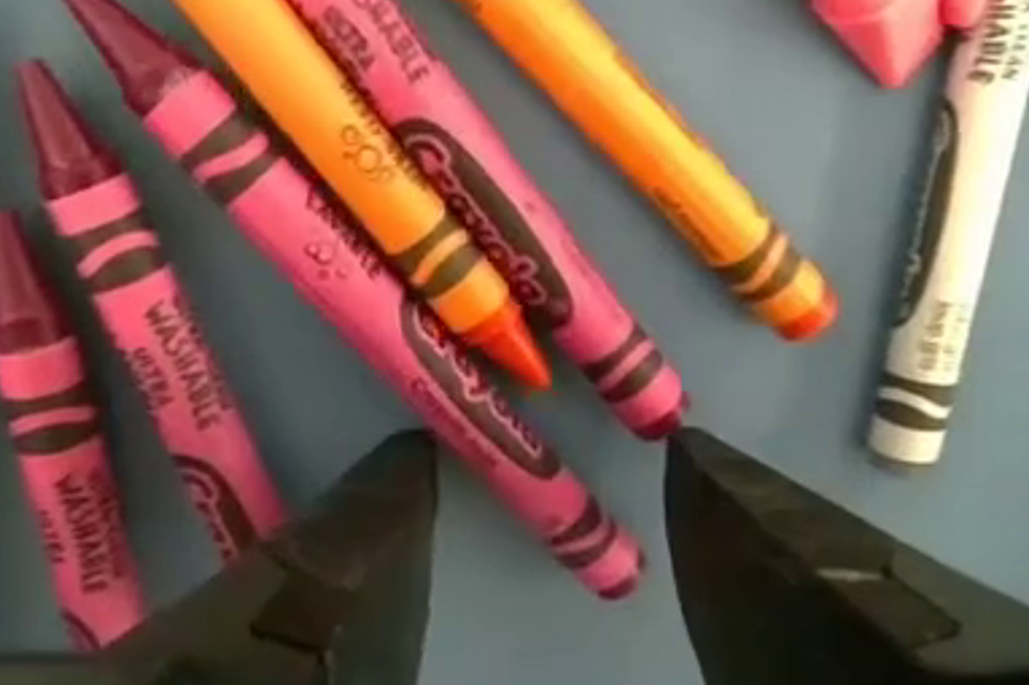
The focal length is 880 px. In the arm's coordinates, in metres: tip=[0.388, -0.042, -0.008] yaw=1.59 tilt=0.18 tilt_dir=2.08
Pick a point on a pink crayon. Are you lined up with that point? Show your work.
Pink crayon: pixel (294, 225)
Where the gripper would land: (545, 461)
Offset right in the image ≈ -0.029 m
Offset up in the image ≈ 0.032 m
Image right, in the arm's axes = (cos(yaw), sin(yaw)) = (cos(1.59), sin(1.59)) = (-0.019, 1.000)
Image up, in the arm's axes = (-sin(yaw), cos(yaw)) = (-1.000, -0.019)
Move = offset right * image right + offset up * image up = -0.029 * (-0.019, 1.000) + 0.032 * (-1.000, -0.019) = (-0.031, -0.030) m
Goal = tip + move = (0.388, -0.042) + (-0.031, -0.030) = (0.357, -0.072) m
Length of the move = sqrt((-0.031)^2 + (-0.030)^2) = 0.043 m
Lined up (within 0.02 m)? 0.043 >= 0.02, so no
